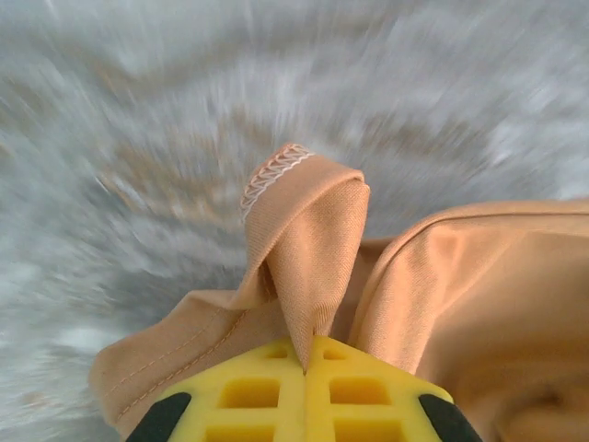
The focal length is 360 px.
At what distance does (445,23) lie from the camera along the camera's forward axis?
28.5 cm

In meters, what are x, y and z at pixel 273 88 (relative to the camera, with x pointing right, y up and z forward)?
(-0.016, 0.082, 0.222)

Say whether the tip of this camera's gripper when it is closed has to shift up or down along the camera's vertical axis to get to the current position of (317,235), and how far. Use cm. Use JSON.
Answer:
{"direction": "up", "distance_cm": 3.2}

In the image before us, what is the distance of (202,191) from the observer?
0.649ft

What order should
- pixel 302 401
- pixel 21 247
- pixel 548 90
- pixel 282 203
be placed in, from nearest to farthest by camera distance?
pixel 302 401
pixel 282 203
pixel 21 247
pixel 548 90

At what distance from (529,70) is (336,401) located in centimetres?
35.4

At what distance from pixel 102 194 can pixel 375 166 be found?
16.3 centimetres

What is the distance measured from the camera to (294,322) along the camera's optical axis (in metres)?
0.081

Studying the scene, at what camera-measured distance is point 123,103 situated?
189 millimetres

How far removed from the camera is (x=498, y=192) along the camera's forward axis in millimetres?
279

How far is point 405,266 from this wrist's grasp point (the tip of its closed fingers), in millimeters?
51

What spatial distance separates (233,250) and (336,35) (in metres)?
0.162

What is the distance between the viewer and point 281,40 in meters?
0.229

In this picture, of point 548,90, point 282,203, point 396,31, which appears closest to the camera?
point 282,203

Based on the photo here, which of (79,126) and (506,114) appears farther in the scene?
(506,114)

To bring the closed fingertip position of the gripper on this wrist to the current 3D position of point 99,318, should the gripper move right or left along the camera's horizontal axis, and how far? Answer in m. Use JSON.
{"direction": "left", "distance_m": 0.097}

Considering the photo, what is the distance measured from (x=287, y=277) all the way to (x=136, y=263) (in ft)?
0.410

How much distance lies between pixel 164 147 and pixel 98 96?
0.135 ft

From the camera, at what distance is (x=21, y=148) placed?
0.170 metres

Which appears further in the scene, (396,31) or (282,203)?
(396,31)

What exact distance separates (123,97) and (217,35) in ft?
0.222

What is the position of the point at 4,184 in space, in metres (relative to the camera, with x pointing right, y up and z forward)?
(-0.136, 0.017, 0.165)

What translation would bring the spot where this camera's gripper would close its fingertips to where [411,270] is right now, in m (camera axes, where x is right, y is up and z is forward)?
(0.038, 0.018, 0.034)

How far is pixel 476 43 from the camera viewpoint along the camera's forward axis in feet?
0.965

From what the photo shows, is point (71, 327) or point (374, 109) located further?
point (374, 109)

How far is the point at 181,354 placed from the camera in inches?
4.87

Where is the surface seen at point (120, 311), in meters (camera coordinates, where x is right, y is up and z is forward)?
(-0.087, -0.044, 0.175)
